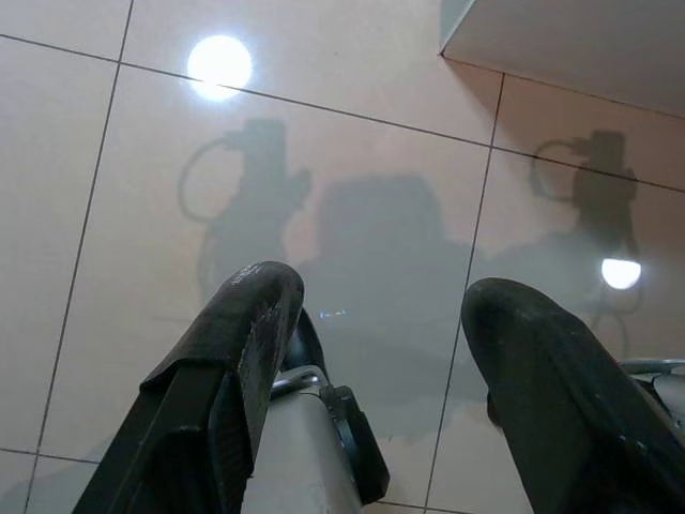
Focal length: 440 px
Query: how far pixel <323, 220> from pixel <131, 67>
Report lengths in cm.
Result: Roughly 34.5 centimeters
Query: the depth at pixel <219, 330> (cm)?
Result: Roughly 7.0 centimeters
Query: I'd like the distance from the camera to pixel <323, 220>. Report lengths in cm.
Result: Roughly 65.0 centimeters
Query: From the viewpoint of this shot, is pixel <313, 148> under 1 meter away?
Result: Yes
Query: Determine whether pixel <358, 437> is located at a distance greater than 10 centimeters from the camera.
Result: Yes
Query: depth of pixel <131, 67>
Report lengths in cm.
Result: Roughly 60.0 centimeters
